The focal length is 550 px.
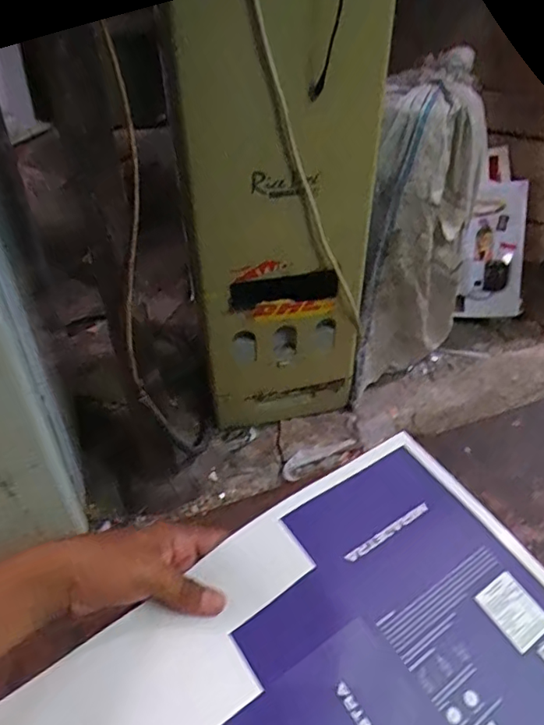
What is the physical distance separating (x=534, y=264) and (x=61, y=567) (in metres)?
1.158

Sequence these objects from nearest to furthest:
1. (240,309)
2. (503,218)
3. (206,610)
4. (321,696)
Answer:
1. (321,696)
2. (206,610)
3. (240,309)
4. (503,218)

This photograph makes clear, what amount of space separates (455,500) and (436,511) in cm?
2.6

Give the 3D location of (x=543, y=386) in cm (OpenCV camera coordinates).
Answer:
(56.4, 4.9, 114.1)

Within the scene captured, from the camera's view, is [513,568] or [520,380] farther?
[520,380]

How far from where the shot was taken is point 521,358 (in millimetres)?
1206

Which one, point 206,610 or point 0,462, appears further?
point 0,462

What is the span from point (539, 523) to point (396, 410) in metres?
0.322

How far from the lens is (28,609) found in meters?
0.378

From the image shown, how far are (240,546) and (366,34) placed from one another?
60.3cm

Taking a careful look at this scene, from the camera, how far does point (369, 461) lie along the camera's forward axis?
1.613 ft

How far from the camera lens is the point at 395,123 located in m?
0.864

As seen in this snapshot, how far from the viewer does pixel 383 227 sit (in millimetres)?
922

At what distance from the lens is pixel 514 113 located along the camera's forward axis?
49.67 inches

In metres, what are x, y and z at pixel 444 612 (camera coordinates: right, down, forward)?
(0.127, 0.184, 0.405)

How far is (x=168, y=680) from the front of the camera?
37.9 cm

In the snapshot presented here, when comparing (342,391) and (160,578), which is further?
(342,391)

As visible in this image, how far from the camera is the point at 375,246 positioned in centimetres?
94.1

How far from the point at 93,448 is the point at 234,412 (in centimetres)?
31.2

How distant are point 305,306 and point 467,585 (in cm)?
57.3

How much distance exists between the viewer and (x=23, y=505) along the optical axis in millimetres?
727

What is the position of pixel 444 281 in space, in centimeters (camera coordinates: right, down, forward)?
(32.3, -15.1, 102.6)

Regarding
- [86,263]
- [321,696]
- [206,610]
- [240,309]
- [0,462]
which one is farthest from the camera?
[86,263]
